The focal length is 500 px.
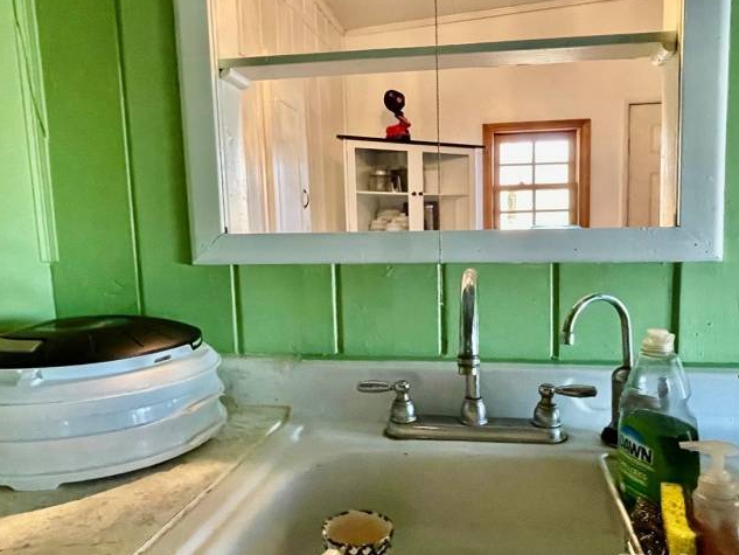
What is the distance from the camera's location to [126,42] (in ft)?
2.86

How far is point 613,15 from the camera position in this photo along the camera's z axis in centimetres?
87

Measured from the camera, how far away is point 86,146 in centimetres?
90

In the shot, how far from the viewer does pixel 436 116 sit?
109 centimetres

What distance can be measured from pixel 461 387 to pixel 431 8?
2.51 feet

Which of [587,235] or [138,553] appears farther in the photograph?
[587,235]

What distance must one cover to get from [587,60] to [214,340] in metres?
0.79

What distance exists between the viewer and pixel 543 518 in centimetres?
67

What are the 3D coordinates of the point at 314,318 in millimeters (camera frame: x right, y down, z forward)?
(-90, 69, 850)

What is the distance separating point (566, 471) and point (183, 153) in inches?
30.4

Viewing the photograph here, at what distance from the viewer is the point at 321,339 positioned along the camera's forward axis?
2.80 ft

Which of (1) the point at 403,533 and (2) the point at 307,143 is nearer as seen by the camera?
(1) the point at 403,533

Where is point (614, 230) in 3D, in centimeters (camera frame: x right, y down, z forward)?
(36, -7, 72)

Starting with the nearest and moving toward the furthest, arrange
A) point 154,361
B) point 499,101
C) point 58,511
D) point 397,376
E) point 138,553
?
point 138,553 → point 58,511 → point 154,361 → point 397,376 → point 499,101

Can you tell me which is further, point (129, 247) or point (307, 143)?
point (307, 143)

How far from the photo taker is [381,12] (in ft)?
3.98

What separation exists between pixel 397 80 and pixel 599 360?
72cm

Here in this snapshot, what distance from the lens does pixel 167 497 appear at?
0.58m

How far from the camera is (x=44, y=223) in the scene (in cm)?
91

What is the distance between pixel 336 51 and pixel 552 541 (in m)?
0.83

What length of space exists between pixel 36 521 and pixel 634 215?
88cm

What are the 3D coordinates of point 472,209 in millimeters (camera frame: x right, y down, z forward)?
(199, -130, 948)

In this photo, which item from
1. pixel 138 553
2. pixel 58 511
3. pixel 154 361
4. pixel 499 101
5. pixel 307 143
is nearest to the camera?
pixel 138 553
